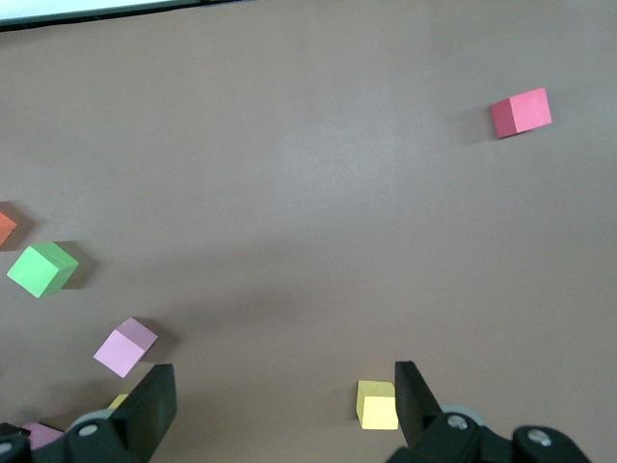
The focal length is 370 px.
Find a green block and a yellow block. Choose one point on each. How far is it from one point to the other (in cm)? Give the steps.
Green block: pixel (41, 268), depth ~ 58.3 cm
Yellow block: pixel (376, 405), depth ~ 63.3 cm
Gap across the image ~ 58.7 cm
Depth gap = 63.3 - 58.3 = 5.0 cm
Straight-line distance = sqrt(gap across the image**2 + depth gap**2) = sqrt(58.7**2 + 5.0**2) = 58.9 cm
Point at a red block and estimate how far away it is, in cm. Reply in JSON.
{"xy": [521, 112], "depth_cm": 60.1}
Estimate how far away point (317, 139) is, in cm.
64.6
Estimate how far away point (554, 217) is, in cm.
67.7
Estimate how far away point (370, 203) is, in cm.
66.0
